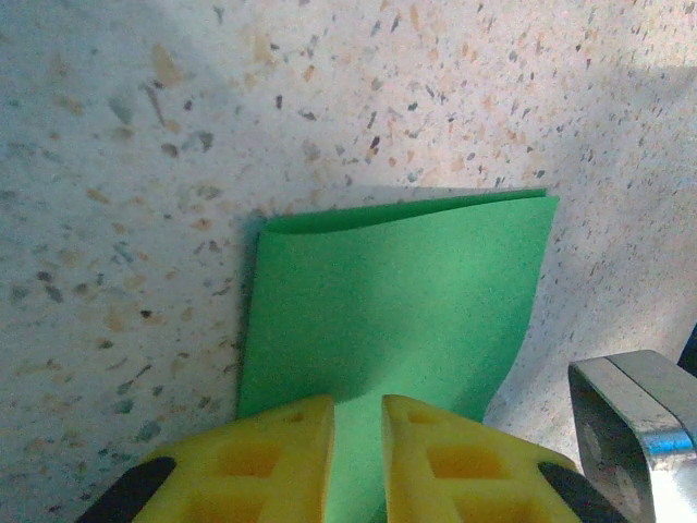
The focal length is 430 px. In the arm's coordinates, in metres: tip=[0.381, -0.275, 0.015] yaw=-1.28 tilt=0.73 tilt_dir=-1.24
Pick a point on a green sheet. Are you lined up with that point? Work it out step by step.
Green sheet: at (403, 299)
Where the gripper would land if lowered vertically: (344, 408)
Error right in the picture ≈ 0.016 m
Error up in the picture ≈ 0.023 m
Picture right, in the arm's axes = (cos(yaw), sin(yaw)) = (cos(-1.28), sin(-1.28)) = (0.287, -0.958)
Picture up, in the arm's axes = (-sin(yaw), cos(yaw)) = (0.958, 0.287)
Move = error right · picture right + error up · picture up = 0.016 · (0.287, -0.958) + 0.023 · (0.958, 0.287) = (0.027, -0.009) m
Target = tip + move = (0.381, -0.275) + (0.027, -0.009) = (0.408, -0.284) m
Length of the move = √(0.027² + (-0.009)²) = 0.028 m
Lined up (within 0.02 m)? 0.028 ≥ 0.02, so no
